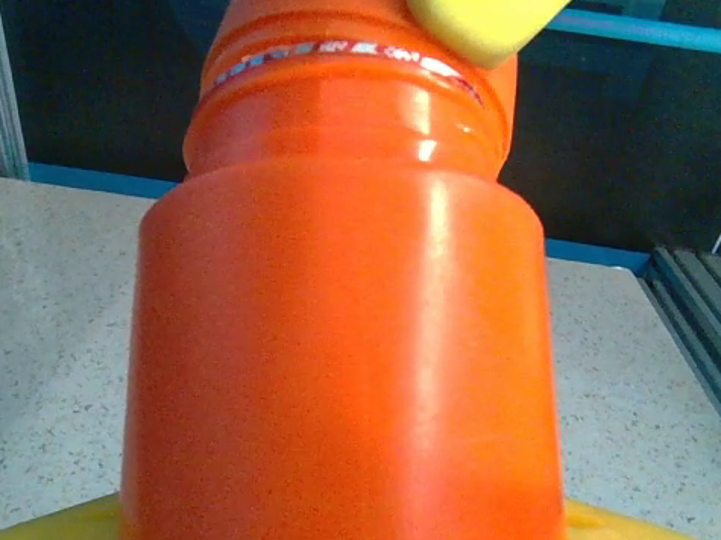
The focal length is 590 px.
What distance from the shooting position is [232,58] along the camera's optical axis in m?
0.070

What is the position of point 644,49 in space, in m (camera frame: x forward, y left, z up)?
(0.560, -0.259, 0.201)

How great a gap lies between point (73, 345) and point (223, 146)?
38.5 centimetres

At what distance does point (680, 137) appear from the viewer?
0.597 metres

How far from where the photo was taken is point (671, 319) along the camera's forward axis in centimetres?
57.0

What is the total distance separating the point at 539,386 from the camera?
6.0 cm

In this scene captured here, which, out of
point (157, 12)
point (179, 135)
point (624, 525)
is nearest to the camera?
point (624, 525)

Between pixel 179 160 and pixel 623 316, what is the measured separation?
0.474 m

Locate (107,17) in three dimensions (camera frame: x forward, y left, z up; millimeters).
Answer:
(579, 249, 247)

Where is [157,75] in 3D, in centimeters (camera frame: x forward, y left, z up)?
(60.4, 20.8, 19.8)

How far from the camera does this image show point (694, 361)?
51.0 cm

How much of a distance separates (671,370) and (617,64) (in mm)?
288

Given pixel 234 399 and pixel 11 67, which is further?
pixel 11 67

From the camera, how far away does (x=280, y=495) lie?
0.047m

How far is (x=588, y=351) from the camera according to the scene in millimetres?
470

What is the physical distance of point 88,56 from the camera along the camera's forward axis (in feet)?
1.964

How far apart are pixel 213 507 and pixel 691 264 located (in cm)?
68.1

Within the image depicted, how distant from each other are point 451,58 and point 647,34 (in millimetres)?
569

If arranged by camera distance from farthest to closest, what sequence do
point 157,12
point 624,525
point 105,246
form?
1. point 157,12
2. point 105,246
3. point 624,525

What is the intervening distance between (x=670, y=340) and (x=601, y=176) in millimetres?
196

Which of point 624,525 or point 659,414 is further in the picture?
point 659,414

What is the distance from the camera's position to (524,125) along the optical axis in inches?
23.61

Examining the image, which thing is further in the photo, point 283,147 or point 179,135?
point 179,135
